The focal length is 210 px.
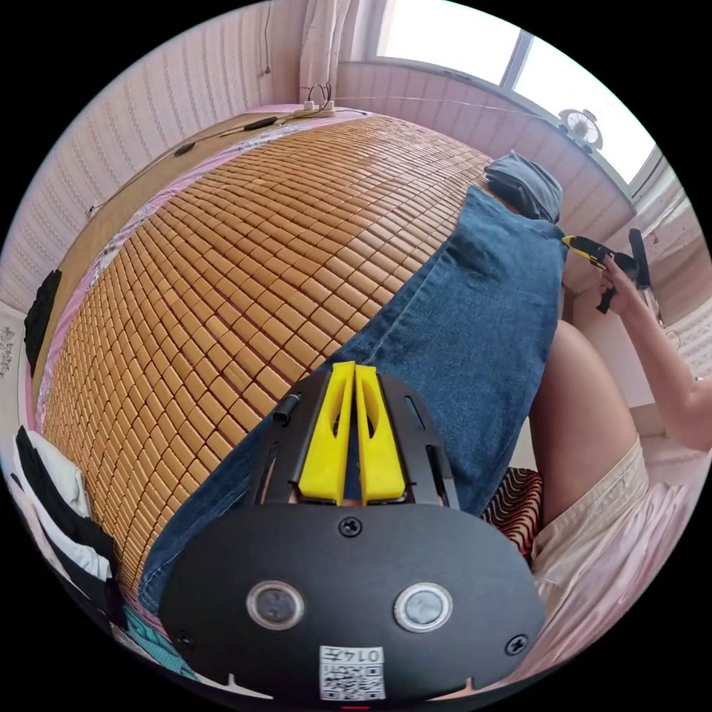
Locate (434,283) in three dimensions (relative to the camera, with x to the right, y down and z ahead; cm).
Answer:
(13.7, -15.0, 35.8)

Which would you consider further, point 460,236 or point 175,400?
point 460,236

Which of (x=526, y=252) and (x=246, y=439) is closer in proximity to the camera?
(x=246, y=439)

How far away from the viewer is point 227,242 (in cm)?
35.9

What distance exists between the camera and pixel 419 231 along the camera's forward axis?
398mm

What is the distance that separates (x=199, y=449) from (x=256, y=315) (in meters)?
0.244

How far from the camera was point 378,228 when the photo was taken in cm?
39.0

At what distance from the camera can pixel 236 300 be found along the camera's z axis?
33.4cm

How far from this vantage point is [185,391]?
0.912ft

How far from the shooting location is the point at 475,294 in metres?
0.360

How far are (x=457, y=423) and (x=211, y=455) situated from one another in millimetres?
387

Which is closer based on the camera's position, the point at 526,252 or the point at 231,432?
the point at 231,432

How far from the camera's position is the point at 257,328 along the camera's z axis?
0.322 m

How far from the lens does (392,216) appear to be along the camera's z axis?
40.5 cm

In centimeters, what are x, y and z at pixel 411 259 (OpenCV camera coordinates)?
(10.0, -20.5, 37.1)

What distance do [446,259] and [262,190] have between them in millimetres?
510

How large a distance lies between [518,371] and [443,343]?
0.165 metres

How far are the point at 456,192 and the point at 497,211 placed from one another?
143 millimetres

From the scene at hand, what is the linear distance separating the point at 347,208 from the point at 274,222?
6.73 inches

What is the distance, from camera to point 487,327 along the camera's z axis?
1.127 feet

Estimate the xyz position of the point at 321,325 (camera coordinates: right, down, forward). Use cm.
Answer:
(-6.4, -6.2, 32.9)
